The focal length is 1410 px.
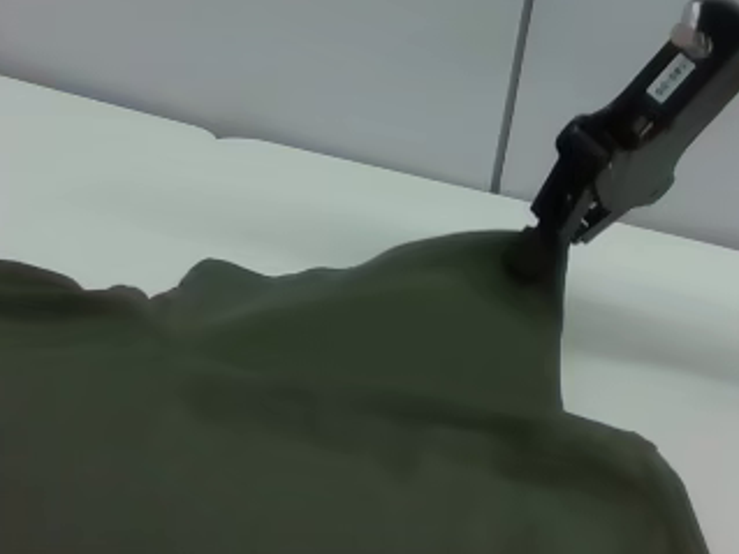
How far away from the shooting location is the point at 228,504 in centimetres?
46.3

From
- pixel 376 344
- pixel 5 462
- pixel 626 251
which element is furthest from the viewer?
pixel 626 251

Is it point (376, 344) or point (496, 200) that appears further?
point (496, 200)

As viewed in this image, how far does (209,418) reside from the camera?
0.517 metres

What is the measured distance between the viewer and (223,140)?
888 millimetres

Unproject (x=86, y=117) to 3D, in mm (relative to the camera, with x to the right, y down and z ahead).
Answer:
(-182, -103, 894)

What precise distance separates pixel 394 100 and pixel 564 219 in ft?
0.825

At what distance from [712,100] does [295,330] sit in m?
0.199

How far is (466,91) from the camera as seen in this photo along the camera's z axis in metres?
0.853

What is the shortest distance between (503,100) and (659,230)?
0.386ft

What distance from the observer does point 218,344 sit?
1.891 feet

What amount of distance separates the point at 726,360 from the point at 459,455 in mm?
192

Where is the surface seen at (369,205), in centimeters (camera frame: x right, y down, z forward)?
(0.0, -4.1, 80.5)

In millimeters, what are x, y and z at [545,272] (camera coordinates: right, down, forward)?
(80, -2, 654)

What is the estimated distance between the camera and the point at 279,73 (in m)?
0.890

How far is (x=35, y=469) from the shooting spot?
46.4 cm

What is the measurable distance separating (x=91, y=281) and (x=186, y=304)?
0.048 m

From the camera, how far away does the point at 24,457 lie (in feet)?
1.546

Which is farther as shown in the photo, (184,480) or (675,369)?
(675,369)

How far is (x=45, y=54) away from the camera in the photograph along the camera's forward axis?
3.100 feet

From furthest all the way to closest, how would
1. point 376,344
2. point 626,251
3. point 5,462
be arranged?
point 626,251
point 376,344
point 5,462

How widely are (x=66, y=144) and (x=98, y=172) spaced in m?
0.057
